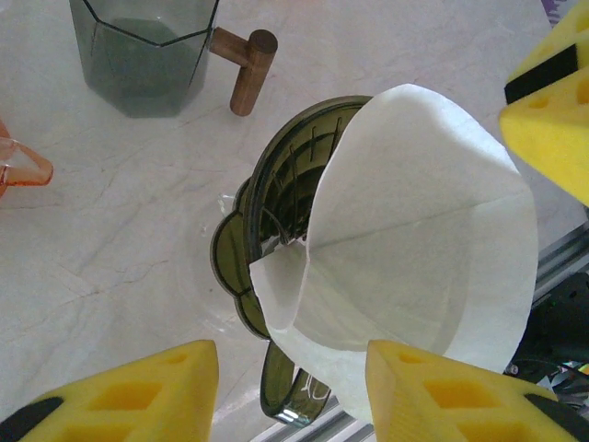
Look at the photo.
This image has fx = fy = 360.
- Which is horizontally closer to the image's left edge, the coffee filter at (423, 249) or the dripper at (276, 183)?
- the dripper
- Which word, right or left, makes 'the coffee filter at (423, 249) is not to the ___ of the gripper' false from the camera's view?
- right
